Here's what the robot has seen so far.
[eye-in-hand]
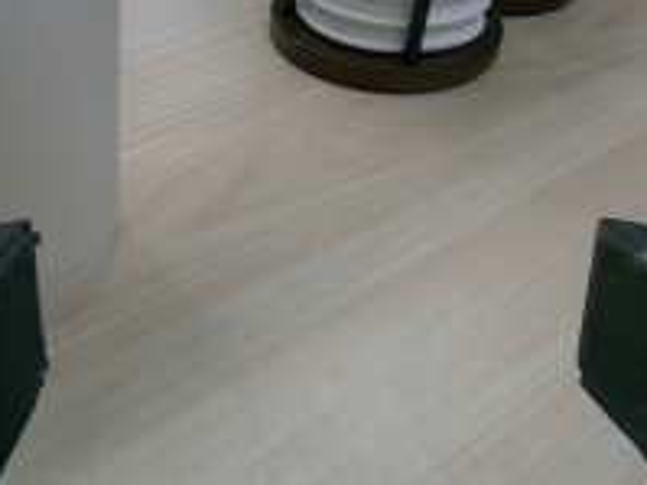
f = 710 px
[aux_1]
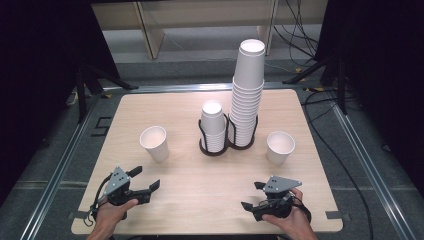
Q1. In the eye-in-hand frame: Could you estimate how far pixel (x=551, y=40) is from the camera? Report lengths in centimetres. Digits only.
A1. 34.6

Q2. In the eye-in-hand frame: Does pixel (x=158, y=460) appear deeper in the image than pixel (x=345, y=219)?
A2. nope

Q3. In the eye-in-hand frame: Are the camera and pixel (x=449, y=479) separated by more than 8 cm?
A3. yep

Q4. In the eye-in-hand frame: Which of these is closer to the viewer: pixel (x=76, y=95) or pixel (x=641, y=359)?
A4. pixel (x=641, y=359)

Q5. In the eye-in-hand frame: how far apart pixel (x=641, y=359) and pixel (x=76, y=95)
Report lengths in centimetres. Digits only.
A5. 12.8

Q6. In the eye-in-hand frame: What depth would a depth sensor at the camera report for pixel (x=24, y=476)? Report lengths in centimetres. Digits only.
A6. 15.8

